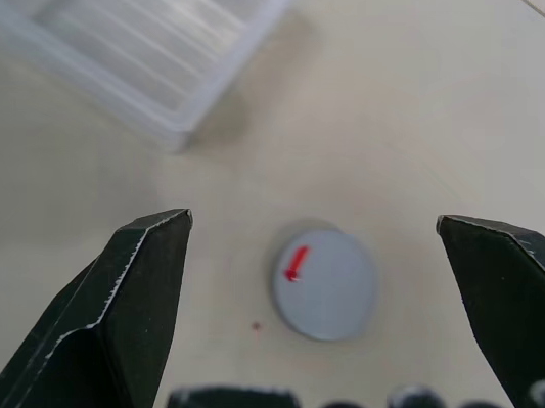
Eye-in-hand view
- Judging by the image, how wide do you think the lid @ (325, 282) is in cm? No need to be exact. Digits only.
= 5
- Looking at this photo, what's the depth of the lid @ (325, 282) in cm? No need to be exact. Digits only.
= 17
